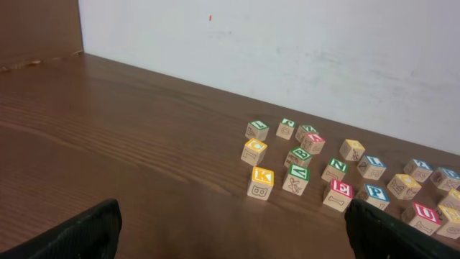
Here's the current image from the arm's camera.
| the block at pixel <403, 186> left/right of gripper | right |
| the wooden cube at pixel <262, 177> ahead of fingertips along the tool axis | 188 millimeters |
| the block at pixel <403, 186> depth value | 378 millimeters |
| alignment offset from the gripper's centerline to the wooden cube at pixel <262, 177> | 43 millimeters to the right, 127 millimeters down |
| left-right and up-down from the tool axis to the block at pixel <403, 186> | 281 millimeters to the right, 177 millimeters down |
